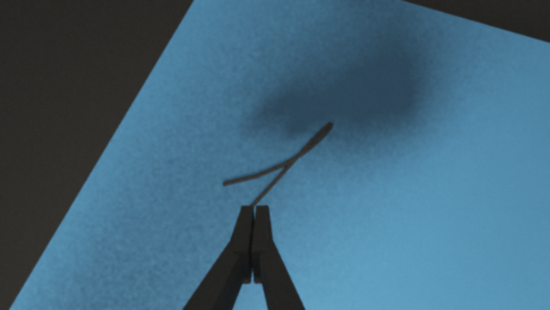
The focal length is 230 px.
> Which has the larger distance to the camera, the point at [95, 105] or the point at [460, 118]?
the point at [95, 105]
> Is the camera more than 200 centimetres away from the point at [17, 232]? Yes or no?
no
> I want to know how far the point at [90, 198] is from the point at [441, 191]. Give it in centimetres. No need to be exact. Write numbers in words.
twenty-eight centimetres
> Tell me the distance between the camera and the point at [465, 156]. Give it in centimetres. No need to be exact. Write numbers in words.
nineteen centimetres
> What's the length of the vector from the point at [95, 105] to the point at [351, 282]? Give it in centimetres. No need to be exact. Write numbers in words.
one hundred twenty-seven centimetres
